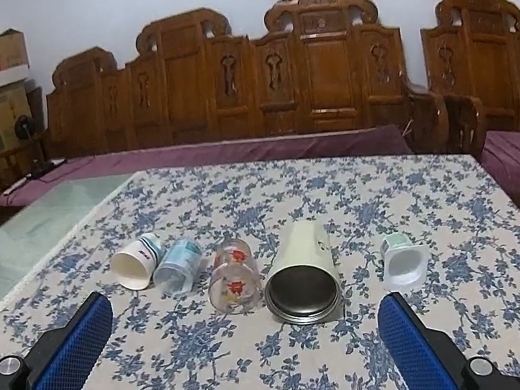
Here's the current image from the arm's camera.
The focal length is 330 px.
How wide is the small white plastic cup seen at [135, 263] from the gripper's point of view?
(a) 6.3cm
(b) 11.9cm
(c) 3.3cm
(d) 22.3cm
(a)

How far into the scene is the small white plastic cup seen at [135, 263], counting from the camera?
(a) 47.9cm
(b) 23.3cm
(a)

